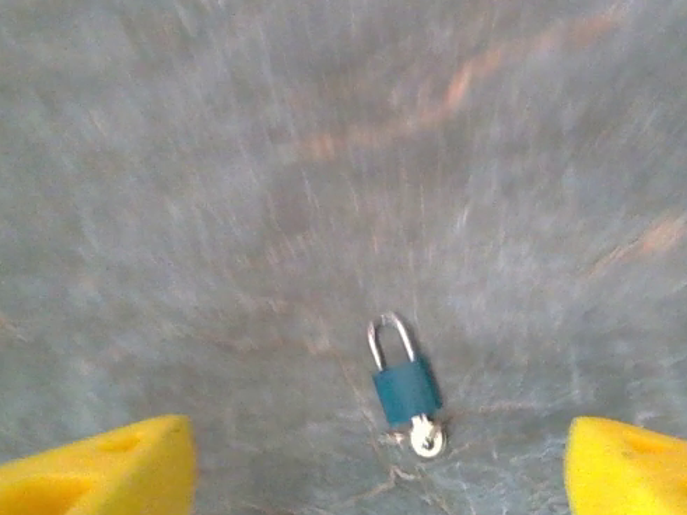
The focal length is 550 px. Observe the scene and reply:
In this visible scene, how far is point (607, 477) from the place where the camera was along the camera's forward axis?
7.8 centimetres

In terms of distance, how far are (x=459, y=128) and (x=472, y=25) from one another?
52 mm

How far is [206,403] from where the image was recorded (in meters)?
0.289

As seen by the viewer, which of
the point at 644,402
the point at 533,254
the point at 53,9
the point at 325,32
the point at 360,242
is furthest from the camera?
the point at 53,9

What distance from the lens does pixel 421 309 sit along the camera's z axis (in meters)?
0.250

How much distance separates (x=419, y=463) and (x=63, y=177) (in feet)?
0.902

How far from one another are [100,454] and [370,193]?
7.98 inches

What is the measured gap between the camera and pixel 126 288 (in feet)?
1.049

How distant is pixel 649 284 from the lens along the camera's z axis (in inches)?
8.44

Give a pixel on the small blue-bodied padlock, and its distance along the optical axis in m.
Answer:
(405,385), 0.240 m

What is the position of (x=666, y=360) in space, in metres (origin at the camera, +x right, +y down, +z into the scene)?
(0.128, 0.041, 0.209)

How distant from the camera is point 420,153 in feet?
0.855

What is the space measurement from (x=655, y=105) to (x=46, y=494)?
24.5 centimetres

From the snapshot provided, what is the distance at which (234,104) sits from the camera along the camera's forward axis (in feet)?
1.010

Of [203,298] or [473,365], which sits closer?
[473,365]

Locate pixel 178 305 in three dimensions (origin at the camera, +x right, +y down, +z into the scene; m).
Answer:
(-0.089, 0.026, 0.304)

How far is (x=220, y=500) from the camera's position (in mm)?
278

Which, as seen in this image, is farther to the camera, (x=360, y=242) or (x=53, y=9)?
(x=53, y=9)
